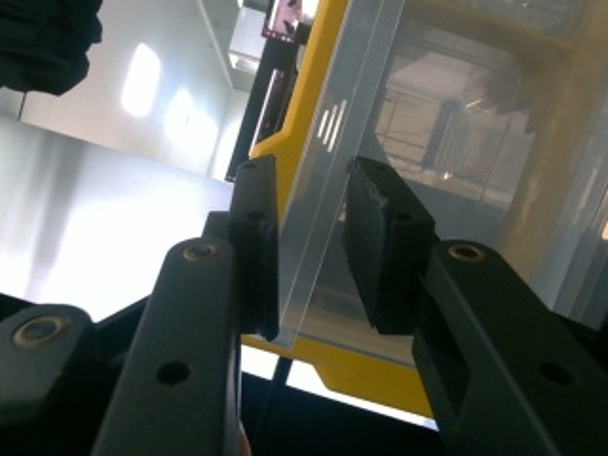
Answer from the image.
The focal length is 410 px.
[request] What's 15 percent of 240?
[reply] 15 percent of 240 is 36.
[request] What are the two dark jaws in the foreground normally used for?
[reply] Gripping and holding objects
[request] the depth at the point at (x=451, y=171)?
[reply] It's roughly 150 mm from the lens.
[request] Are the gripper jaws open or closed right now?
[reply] Open
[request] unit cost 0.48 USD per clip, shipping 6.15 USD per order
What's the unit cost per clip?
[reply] The unit cost is 0.48 USD per clip.
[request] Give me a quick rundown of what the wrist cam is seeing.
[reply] Two dark gripper fingers reach in from the bottom of the frame, with a clear plastic panel or container with yellow edging right behind them. Bright white surfaces and glare fill the left side, and a dark object sits in the top left corner.
